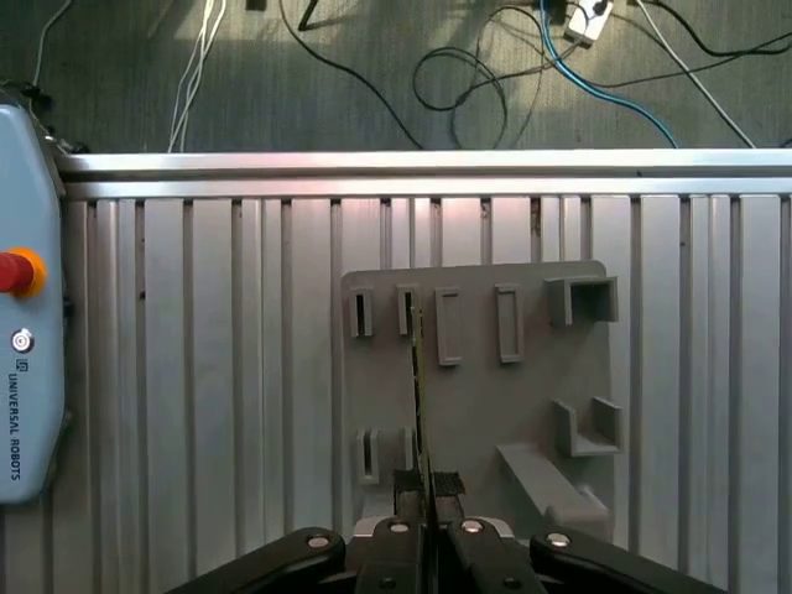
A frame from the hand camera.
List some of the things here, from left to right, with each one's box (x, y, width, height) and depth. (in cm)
- white cable: [168, 0, 60, 152], 122.7 cm
- white power strip: [566, 0, 48, 45], 118.9 cm

